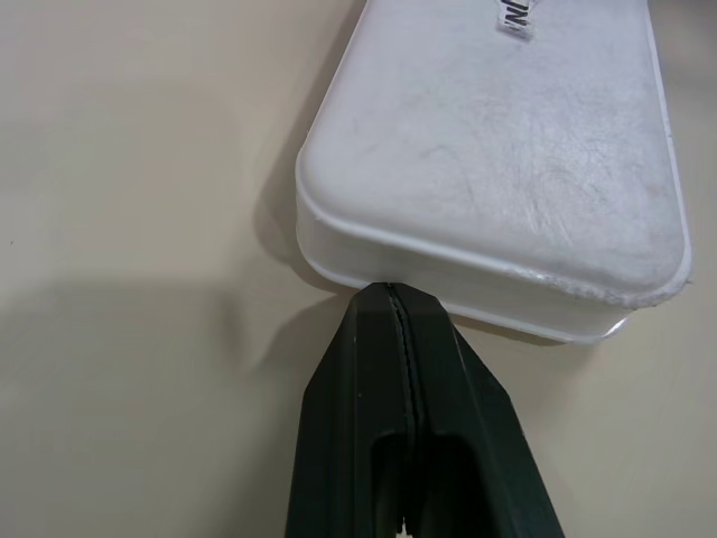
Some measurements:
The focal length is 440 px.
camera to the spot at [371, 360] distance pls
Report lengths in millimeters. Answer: Around 66 millimeters.
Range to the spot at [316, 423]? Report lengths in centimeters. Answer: That's 6.1 centimeters.
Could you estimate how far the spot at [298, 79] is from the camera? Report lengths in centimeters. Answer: Approximately 13.1 centimeters.
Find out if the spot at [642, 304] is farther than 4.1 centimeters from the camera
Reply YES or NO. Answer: YES
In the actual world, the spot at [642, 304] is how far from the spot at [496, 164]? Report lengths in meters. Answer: It comes to 0.039 meters.
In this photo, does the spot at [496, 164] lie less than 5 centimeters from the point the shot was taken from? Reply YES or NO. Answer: NO
